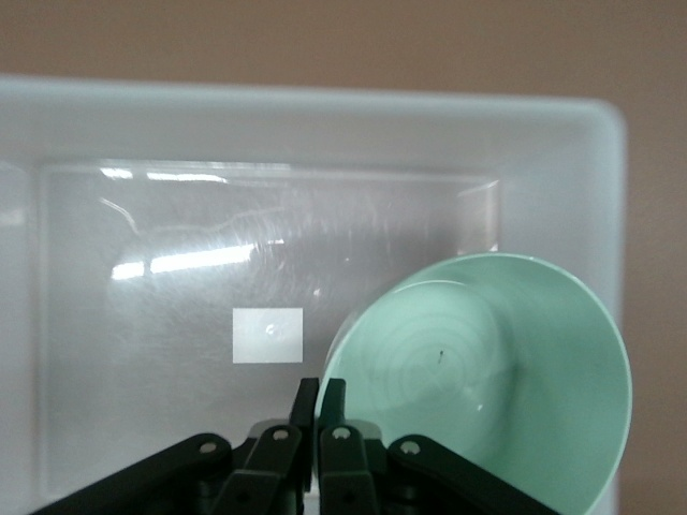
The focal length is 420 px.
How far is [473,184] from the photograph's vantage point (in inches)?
10.97

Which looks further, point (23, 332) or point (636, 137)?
point (636, 137)

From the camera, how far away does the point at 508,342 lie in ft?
0.636

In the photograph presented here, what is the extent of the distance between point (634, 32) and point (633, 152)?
0.273 feet

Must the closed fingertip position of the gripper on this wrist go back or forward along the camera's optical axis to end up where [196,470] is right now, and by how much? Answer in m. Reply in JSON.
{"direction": "back", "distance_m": 0.062}

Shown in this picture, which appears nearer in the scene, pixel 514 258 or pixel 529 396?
pixel 514 258

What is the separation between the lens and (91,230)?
0.850ft

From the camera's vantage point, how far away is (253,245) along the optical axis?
0.268 metres

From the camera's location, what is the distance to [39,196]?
0.255 meters

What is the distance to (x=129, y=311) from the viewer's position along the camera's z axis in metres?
0.262

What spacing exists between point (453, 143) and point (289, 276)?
0.129m

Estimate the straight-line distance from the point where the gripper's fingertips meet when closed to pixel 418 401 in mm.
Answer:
56

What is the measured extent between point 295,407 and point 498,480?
6.7 cm

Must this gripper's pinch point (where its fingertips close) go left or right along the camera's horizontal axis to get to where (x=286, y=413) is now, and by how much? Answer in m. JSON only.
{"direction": "left", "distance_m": 0.030}

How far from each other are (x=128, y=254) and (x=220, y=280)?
60 millimetres

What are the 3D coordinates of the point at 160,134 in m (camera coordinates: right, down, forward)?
(-0.100, -0.068, 0.221)

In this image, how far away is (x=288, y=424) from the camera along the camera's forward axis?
12.4 cm

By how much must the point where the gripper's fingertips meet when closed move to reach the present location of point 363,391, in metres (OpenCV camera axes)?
(0.018, -0.002, 0.030)

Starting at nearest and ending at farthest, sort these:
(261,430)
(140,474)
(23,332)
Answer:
1. (140,474)
2. (261,430)
3. (23,332)

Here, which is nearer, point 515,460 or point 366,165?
point 515,460

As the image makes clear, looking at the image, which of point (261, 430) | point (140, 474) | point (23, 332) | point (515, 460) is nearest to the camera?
point (140, 474)

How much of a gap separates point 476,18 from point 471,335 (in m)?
0.217

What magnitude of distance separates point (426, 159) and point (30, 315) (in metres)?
0.263

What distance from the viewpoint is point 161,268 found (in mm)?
264

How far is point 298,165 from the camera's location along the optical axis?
0.881 feet

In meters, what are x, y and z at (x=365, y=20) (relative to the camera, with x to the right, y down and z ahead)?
(0.012, -0.159, 0.272)

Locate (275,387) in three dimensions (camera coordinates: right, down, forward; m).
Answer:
(-0.047, 0.082, 0.271)
